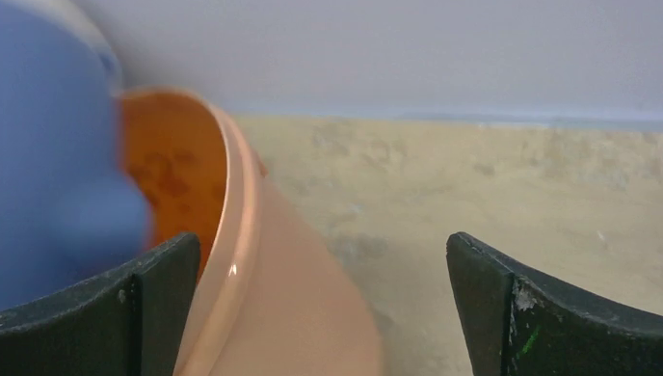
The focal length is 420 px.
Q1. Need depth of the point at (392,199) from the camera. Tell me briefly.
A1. The point at (392,199) appears at a camera distance of 0.489 m.

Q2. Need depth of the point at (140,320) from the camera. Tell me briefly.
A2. The point at (140,320) appears at a camera distance of 0.101 m.

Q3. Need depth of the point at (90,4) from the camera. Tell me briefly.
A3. The point at (90,4) appears at a camera distance of 0.528 m.

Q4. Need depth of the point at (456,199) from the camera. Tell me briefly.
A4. The point at (456,199) appears at a camera distance of 0.475 m.

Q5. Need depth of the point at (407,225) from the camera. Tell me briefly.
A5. The point at (407,225) appears at a camera distance of 0.466 m.

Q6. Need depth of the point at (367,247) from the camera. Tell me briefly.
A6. The point at (367,247) appears at a camera distance of 0.459 m.

